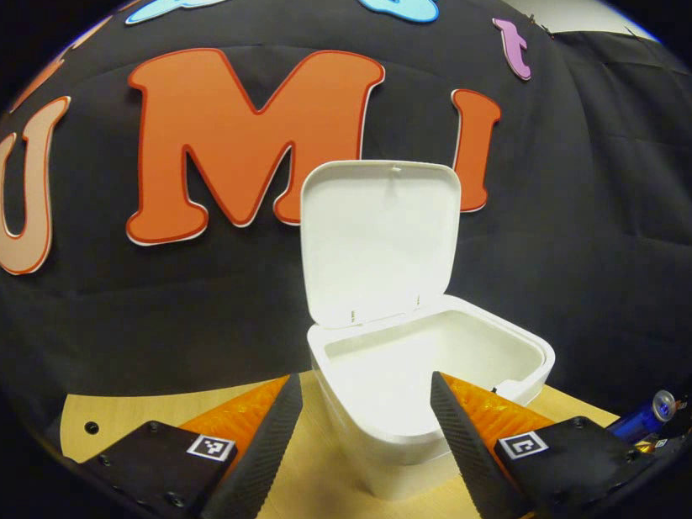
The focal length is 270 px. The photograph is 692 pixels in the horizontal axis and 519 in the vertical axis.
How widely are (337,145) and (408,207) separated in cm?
16.6

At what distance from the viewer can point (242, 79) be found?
0.852 feet

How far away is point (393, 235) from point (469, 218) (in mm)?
331

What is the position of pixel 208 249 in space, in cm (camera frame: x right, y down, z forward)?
(-19.1, -1.6, 33.8)

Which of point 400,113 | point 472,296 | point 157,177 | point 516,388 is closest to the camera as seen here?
point 516,388

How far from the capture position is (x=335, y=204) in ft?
0.854

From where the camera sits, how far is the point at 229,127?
28.5 centimetres

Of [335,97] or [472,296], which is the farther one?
[472,296]

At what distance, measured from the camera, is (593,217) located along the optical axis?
47.6 cm

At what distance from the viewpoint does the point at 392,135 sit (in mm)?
400

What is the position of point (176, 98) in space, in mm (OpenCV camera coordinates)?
(-219, -229, 230)

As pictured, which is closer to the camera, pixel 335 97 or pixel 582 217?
pixel 335 97

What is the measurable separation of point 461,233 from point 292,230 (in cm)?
36.3

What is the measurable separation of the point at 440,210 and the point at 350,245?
124 mm

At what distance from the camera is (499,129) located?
502 mm

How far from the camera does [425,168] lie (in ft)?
0.907

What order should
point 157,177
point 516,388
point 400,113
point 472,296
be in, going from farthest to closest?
point 472,296 > point 400,113 > point 157,177 > point 516,388

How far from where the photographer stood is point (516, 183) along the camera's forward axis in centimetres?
58.8

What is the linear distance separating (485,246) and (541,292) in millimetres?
260

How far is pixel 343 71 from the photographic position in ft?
1.024

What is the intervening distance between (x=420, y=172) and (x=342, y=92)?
0.202m

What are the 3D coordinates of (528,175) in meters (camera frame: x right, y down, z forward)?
(0.511, -0.276, 0.601)

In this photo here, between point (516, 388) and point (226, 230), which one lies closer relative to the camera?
point (516, 388)
